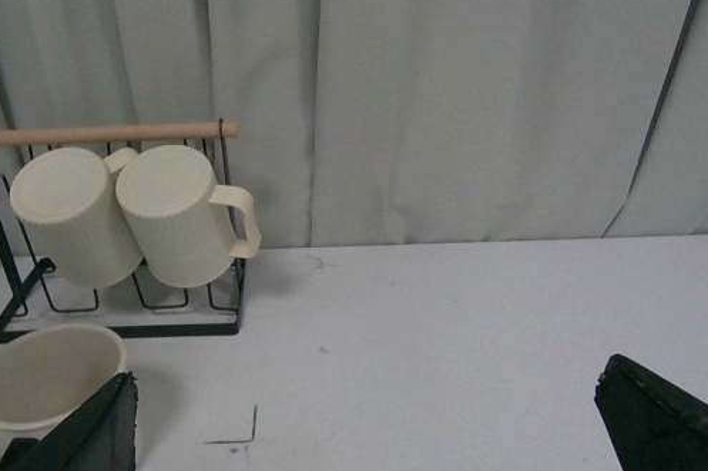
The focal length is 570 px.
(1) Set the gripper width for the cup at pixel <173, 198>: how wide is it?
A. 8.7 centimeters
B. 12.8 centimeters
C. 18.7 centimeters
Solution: A. 8.7 centimeters
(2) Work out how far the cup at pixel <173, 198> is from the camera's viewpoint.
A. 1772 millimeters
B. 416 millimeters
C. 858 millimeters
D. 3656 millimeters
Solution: B. 416 millimeters
